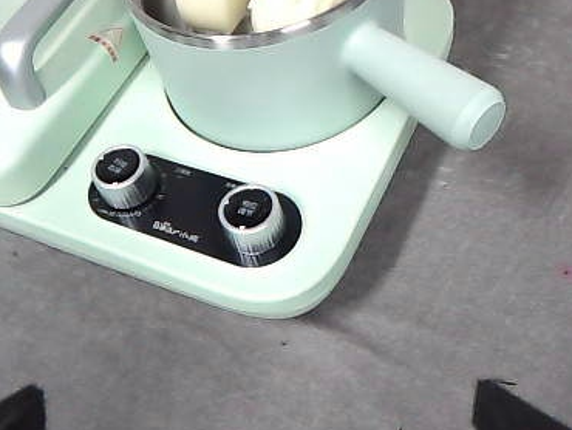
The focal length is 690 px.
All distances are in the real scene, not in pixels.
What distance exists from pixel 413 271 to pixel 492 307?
4.8 centimetres

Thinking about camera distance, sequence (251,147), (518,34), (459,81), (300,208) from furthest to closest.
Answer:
(518,34) > (251,147) > (300,208) > (459,81)

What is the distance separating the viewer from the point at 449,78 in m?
0.329

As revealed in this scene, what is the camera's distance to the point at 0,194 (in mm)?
402

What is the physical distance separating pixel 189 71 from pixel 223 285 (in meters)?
0.114

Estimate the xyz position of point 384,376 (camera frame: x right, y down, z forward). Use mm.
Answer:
(53, 87, 375)

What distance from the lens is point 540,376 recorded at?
0.363 metres

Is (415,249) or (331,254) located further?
(415,249)

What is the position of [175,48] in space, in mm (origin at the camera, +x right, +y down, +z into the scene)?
(-57, -85, 357)

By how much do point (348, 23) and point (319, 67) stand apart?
0.99 inches

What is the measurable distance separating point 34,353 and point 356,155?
0.226 metres

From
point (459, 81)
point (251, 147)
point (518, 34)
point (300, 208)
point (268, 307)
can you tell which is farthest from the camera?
point (518, 34)

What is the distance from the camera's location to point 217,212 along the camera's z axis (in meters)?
0.384

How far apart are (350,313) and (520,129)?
16.8cm

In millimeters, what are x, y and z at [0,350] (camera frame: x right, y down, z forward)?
(-176, 83, 422)

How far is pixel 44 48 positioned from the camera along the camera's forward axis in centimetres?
40.7

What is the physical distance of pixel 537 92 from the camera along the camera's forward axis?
471 millimetres

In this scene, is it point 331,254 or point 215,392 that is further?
point 215,392

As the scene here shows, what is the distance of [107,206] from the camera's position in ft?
1.306

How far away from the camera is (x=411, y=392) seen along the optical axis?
0.368m

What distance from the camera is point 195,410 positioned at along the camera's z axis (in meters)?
0.380

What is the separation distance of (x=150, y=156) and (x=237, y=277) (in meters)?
0.104

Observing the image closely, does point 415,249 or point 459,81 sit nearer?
point 459,81
